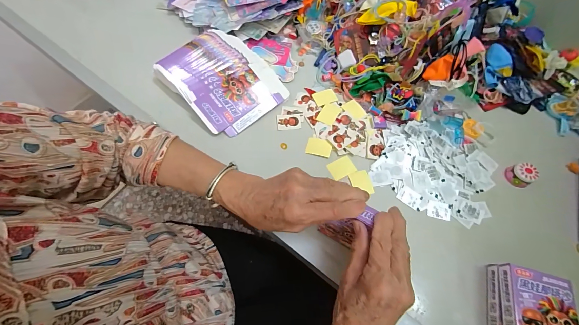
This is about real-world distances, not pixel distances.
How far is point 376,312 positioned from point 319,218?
0.316ft

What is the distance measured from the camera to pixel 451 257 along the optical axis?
352mm

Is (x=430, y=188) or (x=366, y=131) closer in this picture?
(x=430, y=188)

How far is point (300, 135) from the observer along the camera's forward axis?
1.396 feet

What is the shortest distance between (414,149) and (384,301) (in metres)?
0.254

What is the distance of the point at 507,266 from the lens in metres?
0.307

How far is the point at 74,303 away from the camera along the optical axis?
0.195 metres

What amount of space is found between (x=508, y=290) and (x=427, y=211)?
121 millimetres

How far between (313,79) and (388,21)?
157 millimetres

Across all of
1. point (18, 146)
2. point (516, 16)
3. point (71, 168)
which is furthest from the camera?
point (516, 16)

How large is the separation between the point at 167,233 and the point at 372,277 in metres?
0.294

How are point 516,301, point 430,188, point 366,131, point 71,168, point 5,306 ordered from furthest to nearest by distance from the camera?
1. point 366,131
2. point 430,188
3. point 516,301
4. point 71,168
5. point 5,306

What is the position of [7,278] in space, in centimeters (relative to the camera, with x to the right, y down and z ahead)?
(-18.3, 7.6, 16.6)

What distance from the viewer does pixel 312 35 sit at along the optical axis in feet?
1.654

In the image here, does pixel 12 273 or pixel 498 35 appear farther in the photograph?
pixel 498 35

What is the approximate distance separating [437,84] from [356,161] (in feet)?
0.587

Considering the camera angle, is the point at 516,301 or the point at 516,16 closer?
the point at 516,301

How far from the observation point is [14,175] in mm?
196

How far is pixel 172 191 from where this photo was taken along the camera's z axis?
1.046 meters

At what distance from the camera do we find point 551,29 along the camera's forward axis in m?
0.549

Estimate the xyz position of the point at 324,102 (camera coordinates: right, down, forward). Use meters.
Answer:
(0.062, -0.107, 0.453)

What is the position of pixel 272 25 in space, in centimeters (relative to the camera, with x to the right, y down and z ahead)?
(-3.3, -27.0, 50.4)

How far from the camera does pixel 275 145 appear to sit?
424 mm
